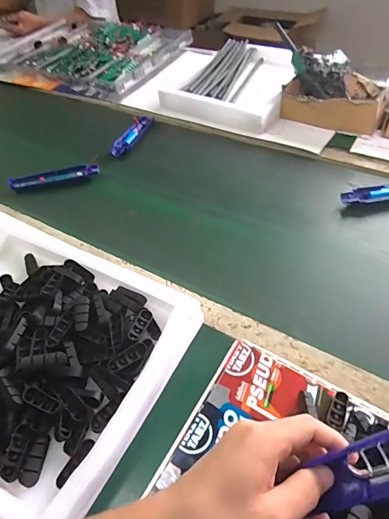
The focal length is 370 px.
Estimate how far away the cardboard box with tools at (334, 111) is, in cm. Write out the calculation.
Opposite edges: (282, 88), (388, 105)
Actual size ≈ 24.1 cm
Size in the image = √((388 - 282)² + (105 - 88)²) = 107 px
Depth = focal length × actual size / size in the image = 370 × 24.1 / 107 = 83.3 cm
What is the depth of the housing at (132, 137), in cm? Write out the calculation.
Opposite edges: (150, 117), (113, 156)
Actual size ≈ 12.3 cm
Size in the image = √((150 - 113)² + (156 - 117)²) = 54 px
Depth = focal length × actual size / size in the image = 370 × 12.3 / 54 = 84.3 cm
